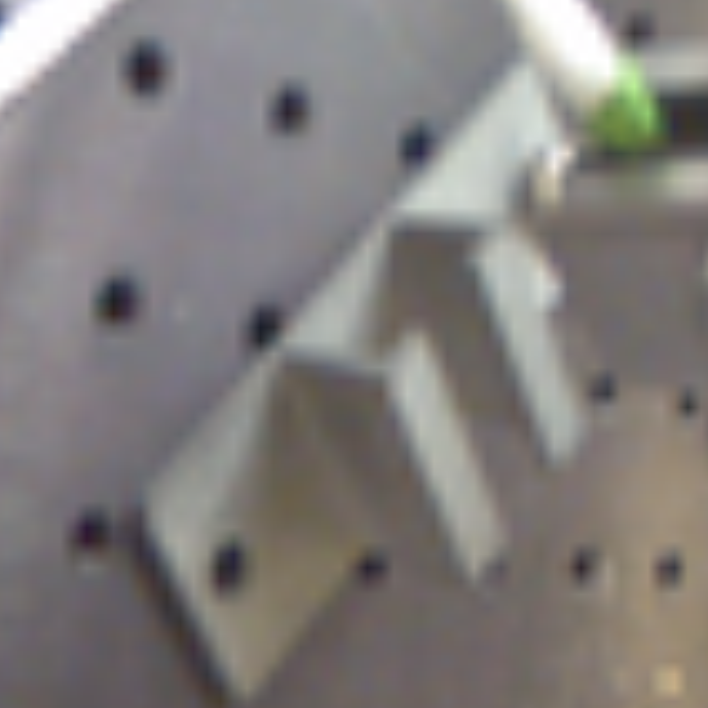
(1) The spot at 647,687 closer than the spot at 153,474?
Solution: no
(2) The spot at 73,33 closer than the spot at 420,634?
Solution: yes
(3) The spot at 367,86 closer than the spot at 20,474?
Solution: no
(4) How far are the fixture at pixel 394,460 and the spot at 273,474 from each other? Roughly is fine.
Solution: 2 cm
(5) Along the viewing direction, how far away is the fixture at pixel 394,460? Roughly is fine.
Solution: 20 cm
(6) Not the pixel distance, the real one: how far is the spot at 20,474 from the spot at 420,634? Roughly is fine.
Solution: 8 cm
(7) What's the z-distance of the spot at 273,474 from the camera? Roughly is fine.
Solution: 21 cm
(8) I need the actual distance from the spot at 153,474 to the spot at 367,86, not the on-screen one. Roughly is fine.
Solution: 6 cm
